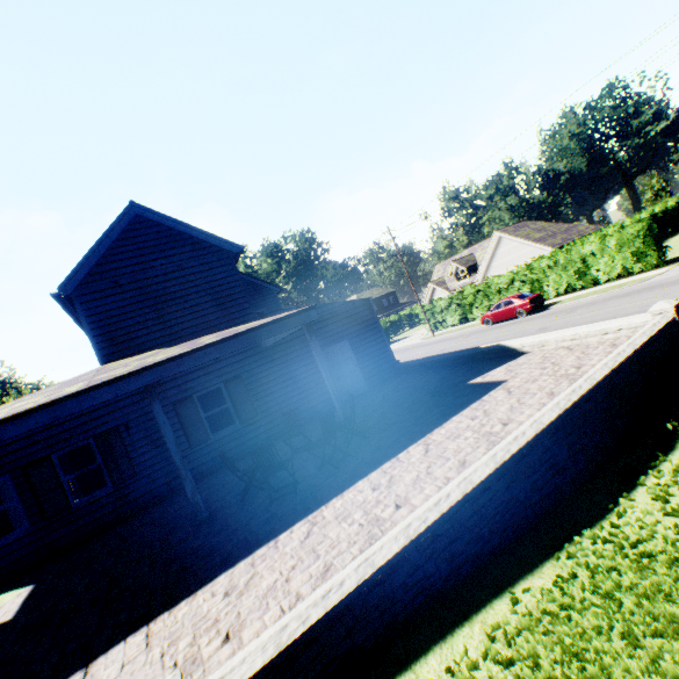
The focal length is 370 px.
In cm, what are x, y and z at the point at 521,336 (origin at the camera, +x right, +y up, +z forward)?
(1007, 20, 2037)

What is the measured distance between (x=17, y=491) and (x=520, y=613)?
12561 millimetres

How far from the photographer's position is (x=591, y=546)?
4.03 meters

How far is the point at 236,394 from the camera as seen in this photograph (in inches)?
519

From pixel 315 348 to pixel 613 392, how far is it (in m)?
6.29

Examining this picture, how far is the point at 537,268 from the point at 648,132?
210 ft

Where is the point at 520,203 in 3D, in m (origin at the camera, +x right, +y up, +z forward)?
(38.91, 29.17, 78.39)

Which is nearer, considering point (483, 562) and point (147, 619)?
point (483, 562)

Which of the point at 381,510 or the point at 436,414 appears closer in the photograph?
the point at 381,510

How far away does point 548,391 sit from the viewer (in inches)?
276

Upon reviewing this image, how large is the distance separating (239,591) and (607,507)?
15.6ft

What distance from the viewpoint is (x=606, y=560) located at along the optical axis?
3.64 m

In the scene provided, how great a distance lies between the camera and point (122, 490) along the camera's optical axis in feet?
37.2

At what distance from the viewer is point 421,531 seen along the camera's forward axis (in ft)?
13.2

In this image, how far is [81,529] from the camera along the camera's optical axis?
1079 cm

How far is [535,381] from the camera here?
7.85 metres

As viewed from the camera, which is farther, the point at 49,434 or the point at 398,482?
the point at 49,434

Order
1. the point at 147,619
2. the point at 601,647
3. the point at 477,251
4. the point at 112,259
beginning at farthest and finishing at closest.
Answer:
the point at 477,251 > the point at 112,259 > the point at 147,619 > the point at 601,647

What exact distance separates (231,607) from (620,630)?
13.1 ft

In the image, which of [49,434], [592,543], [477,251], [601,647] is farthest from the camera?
[477,251]

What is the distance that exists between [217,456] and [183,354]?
598cm

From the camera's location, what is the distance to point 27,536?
10265 millimetres

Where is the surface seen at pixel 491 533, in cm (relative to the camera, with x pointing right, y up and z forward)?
(181, -230, 446)
